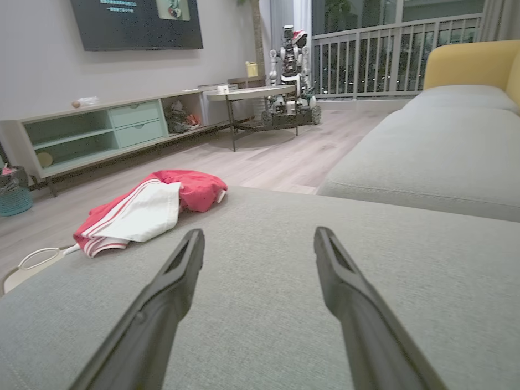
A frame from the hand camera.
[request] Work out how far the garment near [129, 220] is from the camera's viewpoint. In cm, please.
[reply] 43.4 centimetres
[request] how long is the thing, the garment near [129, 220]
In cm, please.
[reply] 24.4 centimetres
